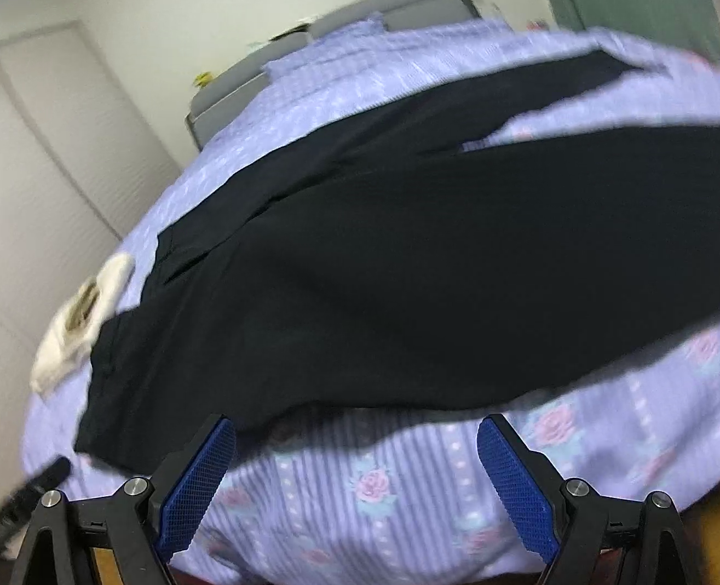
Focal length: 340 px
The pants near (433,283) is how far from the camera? 19.4 centimeters.
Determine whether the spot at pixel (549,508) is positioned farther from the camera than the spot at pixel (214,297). No.
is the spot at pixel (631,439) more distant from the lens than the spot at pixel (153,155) No.
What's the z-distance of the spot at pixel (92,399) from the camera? 27.8 centimeters.
